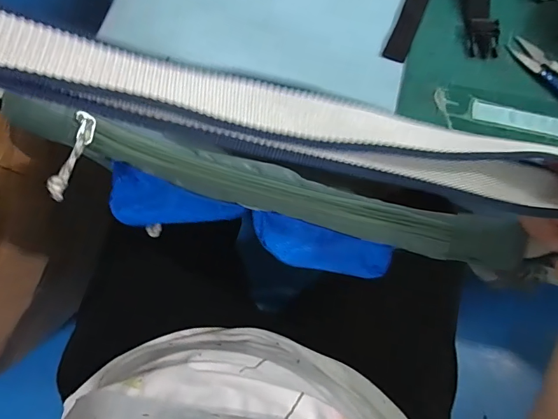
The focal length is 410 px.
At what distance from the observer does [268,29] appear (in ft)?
1.499

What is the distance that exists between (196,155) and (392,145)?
17.8 centimetres

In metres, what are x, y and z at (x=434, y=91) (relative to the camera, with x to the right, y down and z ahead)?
(0.155, -0.119, 0.421)

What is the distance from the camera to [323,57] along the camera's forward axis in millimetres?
449

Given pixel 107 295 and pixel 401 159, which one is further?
pixel 107 295

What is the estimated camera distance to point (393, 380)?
554 mm

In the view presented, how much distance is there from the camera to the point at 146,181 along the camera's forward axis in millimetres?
365

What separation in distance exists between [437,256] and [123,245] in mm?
419

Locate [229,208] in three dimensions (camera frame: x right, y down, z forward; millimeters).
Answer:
(-47, -1, 383)

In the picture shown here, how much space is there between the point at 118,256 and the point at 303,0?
419mm

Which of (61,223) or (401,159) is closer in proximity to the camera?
(401,159)

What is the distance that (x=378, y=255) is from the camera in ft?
1.340

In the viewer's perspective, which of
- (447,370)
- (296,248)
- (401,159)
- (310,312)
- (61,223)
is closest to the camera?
(401,159)

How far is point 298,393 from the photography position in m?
0.364

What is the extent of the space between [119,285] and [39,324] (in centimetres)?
28.7

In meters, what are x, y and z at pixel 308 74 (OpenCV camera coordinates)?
(0.032, -0.148, 0.446)

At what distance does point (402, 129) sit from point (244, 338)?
0.326 meters

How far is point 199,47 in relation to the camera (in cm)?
43.8

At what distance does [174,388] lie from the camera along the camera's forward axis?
361 mm

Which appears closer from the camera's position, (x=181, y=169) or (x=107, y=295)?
(x=181, y=169)

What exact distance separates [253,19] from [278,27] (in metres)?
0.030

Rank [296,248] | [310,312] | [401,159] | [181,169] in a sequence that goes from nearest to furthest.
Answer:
1. [401,159]
2. [181,169]
3. [296,248]
4. [310,312]

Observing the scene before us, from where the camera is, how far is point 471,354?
1020 mm
